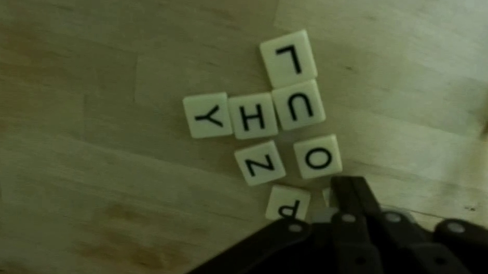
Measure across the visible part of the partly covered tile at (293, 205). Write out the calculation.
Actual size ≈ 1.9 cm
Endpoints: (268, 201), (307, 208)
Size in pixels = sqrt((307 - 268)^2 + (208 - 201)^2) = 40 px
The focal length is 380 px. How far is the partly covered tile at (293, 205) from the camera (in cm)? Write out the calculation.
Depth = focal length * actual size / size in pixels = 380 * 1.9 / 40 = 18.1 cm
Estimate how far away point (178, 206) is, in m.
0.189
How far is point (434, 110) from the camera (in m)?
0.158
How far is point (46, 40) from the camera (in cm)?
15.5
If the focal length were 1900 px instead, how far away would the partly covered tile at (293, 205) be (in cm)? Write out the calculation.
Depth = focal length * actual size / size in pixels = 1900 * 1.9 / 40 = 90.2 cm
